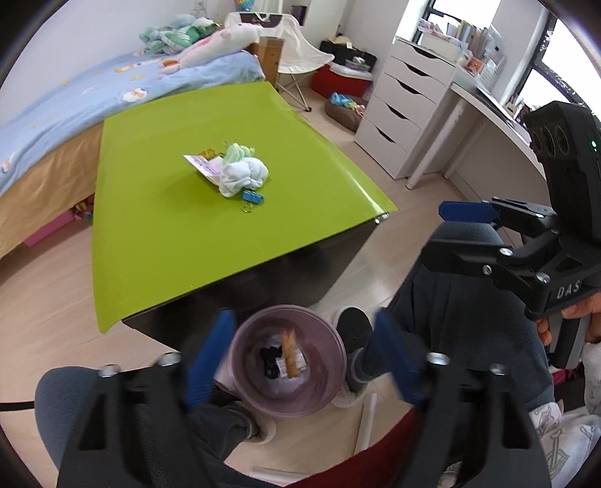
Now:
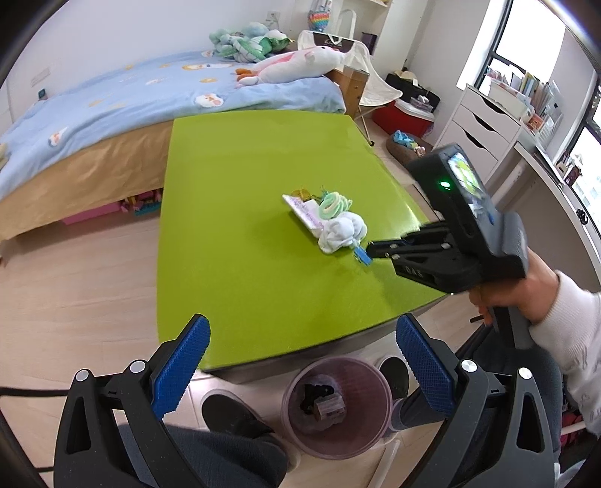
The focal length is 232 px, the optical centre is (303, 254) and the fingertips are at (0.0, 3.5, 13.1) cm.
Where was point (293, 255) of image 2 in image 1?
[198, 206]
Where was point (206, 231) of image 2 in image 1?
[125, 205]
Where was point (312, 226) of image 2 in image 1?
[210, 175]
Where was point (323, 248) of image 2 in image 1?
[224, 193]
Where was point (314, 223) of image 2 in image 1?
[212, 172]
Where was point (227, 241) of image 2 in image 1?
[141, 208]
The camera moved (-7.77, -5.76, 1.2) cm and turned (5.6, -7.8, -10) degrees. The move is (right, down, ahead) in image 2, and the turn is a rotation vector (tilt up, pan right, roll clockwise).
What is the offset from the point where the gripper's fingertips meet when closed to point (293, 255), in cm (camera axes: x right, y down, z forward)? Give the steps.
In image 1: (198, 206)
Lens distortion: too large to triangulate
Depth ≈ 29.1 cm
Right of the camera = (x − centre x) × depth ÷ focal length = (293 − 303) × 29.1 ÷ 232 = -1.3 cm
Down from the camera = (y − centre y) × depth ÷ focal length = (255 − 254) × 29.1 ÷ 232 = 0.1 cm
From the fingertips = (right, down, depth) − fingertips = (-1.3, 0.1, 29.1) − (0.0, 3.5, 13.1) = (-1.3, -3.4, 16.0) cm
Between the fingers? no
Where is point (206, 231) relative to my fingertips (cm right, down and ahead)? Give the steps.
In image 1: (125, 205)
Lens distortion: too large to triangulate
Depth ≈ 28.8 cm
Right of the camera ≈ -12.9 cm
Down from the camera ≈ -3.1 cm
From the fingertips = (right, down, depth) − fingertips = (-12.9, -3.1, 28.8) − (0.0, 3.5, 13.1) = (-12.9, -6.6, 15.7) cm
Between the fingers? no
